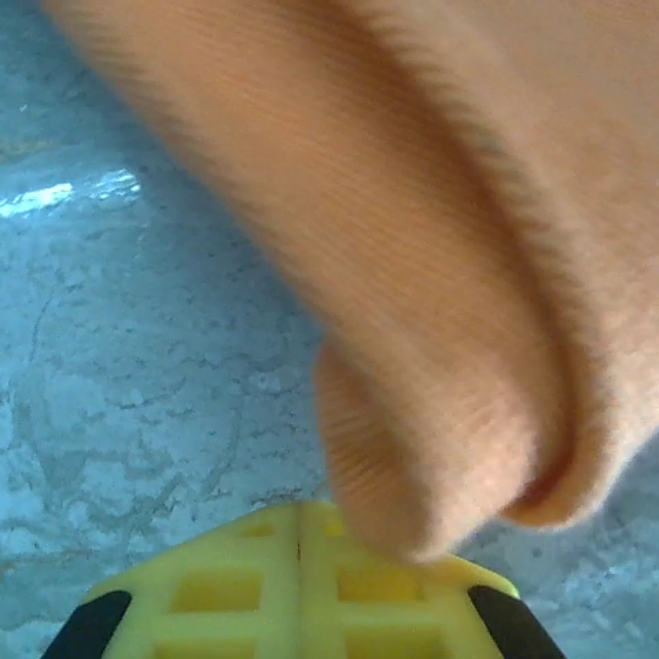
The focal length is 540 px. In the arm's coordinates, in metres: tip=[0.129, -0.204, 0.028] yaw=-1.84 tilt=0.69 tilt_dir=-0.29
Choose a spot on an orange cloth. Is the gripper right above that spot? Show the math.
Orange cloth: at (457, 275)
Where the gripper would land: (291, 522)
Offset right in the picture ≈ 0.025 m
Offset up in the picture ≈ 0.039 m
Picture right, in the arm's axes = (cos(yaw), sin(yaw)) = (cos(-1.84), sin(-1.84)) = (-0.266, -0.964)
Picture up, in the arm's axes = (-sin(yaw), cos(yaw)) = (0.964, -0.266)
Move = offset right × picture right + offset up × picture up = 0.025 × (-0.266, -0.964) + 0.039 × (0.964, -0.266) = (0.031, -0.034) m
New position = tip + move = (0.129, -0.204) + (0.031, -0.034) = (0.160, -0.238) m
Distance to move = √(0.031² + (-0.034)²) = 0.046 m
Lined up (within 0.02 m)? 0.046 ≥ 0.02, so no
